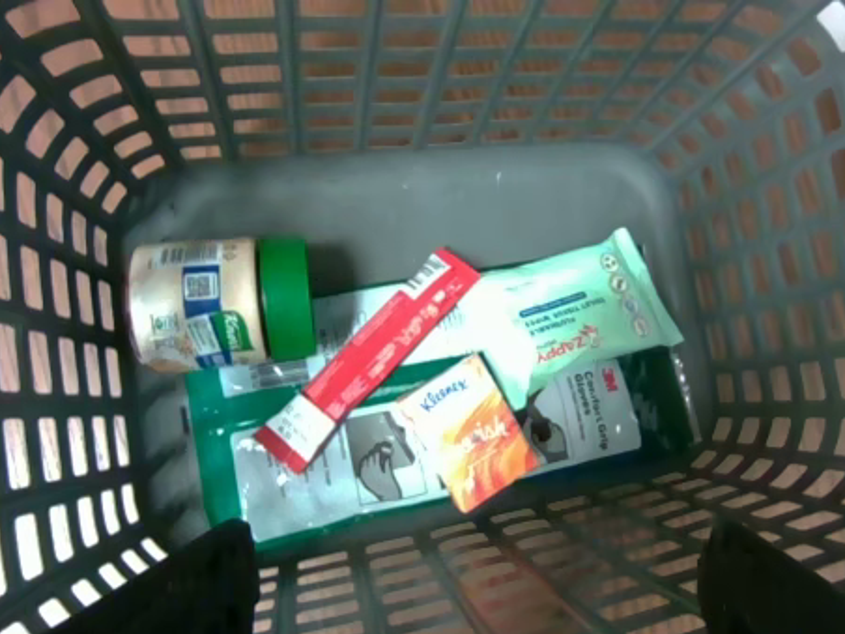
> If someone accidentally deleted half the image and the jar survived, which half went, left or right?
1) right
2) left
1) right
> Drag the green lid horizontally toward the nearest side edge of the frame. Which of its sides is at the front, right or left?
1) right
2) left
2) left
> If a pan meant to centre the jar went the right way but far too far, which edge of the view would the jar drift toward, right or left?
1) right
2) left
1) right
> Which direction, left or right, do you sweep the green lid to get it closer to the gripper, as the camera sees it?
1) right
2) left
1) right
